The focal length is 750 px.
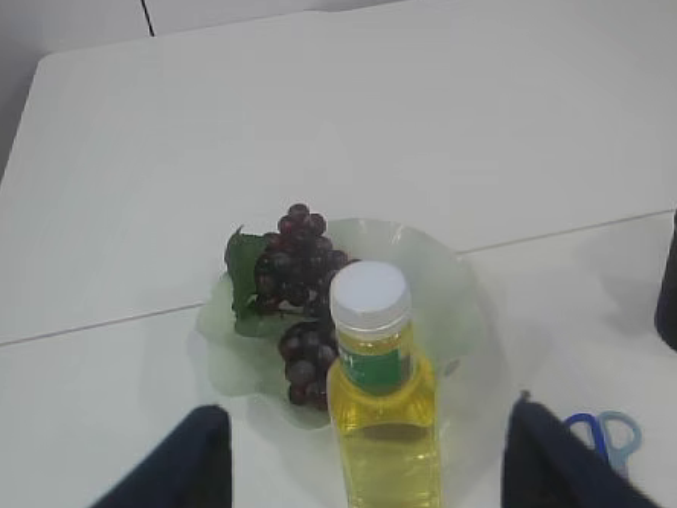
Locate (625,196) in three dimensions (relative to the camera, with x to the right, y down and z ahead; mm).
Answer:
(274, -55, 713)

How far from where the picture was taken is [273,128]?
87.6cm

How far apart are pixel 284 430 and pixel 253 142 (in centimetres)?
40.2

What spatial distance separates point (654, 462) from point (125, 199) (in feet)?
1.86

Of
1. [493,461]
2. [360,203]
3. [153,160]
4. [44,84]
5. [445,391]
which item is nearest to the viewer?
[493,461]

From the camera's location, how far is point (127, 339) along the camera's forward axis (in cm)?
64.6

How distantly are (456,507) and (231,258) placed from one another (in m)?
0.25

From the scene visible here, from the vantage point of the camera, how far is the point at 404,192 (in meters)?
0.76

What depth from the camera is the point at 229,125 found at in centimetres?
89.0

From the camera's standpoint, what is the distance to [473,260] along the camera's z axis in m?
0.67

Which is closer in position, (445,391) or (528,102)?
(445,391)

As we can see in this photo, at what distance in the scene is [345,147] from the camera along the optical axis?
2.724 feet

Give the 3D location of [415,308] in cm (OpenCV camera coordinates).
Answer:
(6.3, 4.5, 60.8)

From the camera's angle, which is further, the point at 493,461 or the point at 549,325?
the point at 549,325

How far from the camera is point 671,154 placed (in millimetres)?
754

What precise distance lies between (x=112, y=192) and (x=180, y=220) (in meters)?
0.10

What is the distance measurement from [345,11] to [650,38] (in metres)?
0.42

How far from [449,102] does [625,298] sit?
0.35m

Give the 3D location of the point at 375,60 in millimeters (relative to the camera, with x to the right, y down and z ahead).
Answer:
(48, -251, 972)

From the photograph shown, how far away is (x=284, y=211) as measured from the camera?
2.482ft

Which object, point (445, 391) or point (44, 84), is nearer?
point (445, 391)

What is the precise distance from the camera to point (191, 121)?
2.979 feet

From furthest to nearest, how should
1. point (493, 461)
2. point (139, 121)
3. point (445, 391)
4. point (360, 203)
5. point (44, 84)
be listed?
1. point (44, 84)
2. point (139, 121)
3. point (360, 203)
4. point (445, 391)
5. point (493, 461)
